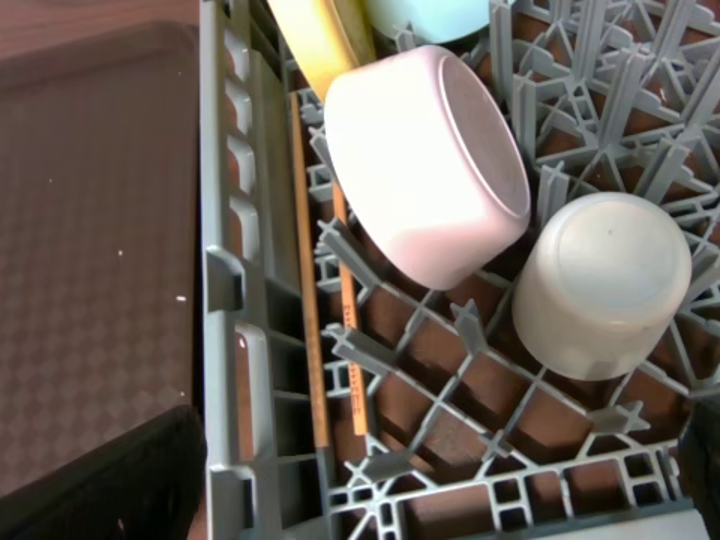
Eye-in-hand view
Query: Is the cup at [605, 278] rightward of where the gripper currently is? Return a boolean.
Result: True
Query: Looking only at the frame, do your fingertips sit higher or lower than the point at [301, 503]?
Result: Higher
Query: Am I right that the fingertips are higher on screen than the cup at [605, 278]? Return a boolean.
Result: False
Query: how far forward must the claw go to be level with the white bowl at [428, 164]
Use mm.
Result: 117 millimetres
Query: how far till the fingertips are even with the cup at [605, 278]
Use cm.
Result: 9.2 centimetres
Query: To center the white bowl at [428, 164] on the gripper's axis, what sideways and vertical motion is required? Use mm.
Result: Left 3 millimetres, then up 29 millimetres
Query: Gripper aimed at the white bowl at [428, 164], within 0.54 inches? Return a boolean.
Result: False
